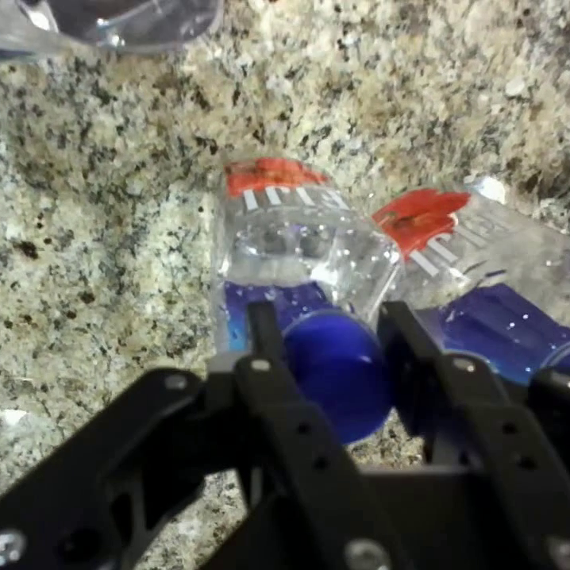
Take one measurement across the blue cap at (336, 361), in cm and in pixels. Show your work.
Actual span ~ 3.5 cm
Opposite edges: (312, 314), (372, 432)
Apparent span = sqrt((372 - 312)**2 + (432 - 314)**2) = 132 px
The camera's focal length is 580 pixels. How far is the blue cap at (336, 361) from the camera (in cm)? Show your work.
Distance from the camera = focal length * actual span / apparent span = 580 * 3.5 / 132 = 15.4 cm
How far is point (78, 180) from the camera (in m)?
0.31
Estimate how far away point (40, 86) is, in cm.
29.3
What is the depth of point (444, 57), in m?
0.29
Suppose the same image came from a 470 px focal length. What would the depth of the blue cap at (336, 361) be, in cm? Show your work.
Distance from the camera = focal length * actual span / apparent span = 470 * 3.5 / 132 = 12.5 cm
